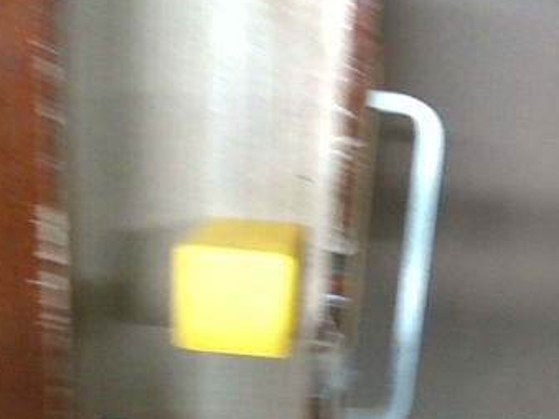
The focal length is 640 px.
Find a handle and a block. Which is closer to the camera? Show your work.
Handle: at (411, 271), depth ≈ 45.2 cm
Block: at (234, 287), depth ≈ 25.7 cm
Depths: 25.7 < 45.2
Answer: block
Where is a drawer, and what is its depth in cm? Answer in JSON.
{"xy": [185, 106], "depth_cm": 28.8}
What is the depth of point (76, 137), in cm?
27.6
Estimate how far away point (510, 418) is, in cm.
47.6
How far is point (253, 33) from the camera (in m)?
0.278
